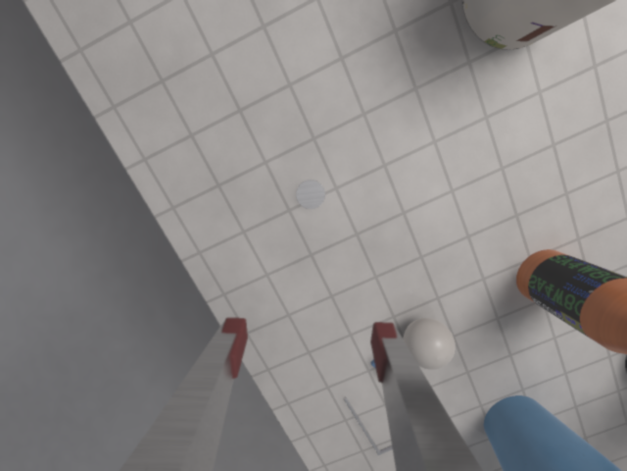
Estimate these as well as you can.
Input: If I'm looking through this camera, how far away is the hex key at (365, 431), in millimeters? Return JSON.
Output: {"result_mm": 293}
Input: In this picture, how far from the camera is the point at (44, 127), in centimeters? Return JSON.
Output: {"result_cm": 65.5}
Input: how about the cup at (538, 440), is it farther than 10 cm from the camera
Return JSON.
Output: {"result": true}
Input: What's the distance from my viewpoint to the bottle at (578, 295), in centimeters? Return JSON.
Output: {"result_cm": 20.1}
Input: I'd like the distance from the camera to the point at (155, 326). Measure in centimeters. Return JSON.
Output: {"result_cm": 71.1}
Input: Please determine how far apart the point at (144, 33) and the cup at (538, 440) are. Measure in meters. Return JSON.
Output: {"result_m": 0.420}
